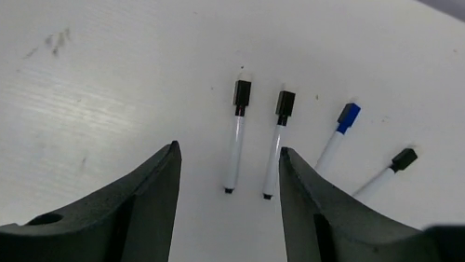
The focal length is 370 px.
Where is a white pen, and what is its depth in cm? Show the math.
Pixel: (286, 98)
Endpoints: (266, 199), (288, 90)
Apparent size = √((288 - 266)² + (199 - 90)²) = 111 px
Actual size ≈ 10.3 cm
Depth = focal length · actual size / apparent size = 370 · 10.3 / 111 = 34.3 cm
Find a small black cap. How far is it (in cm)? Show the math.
Pixel: (406, 157)
Endpoints: (392, 169), (413, 151)
Apparent size = √((413 - 392)² + (169 - 151)²) = 28 px
Actual size ≈ 2.9 cm
Depth = focal length · actual size / apparent size = 370 · 2.9 / 28 = 38.3 cm
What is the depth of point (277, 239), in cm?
34.0
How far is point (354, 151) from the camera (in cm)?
36.6
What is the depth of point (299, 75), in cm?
35.4
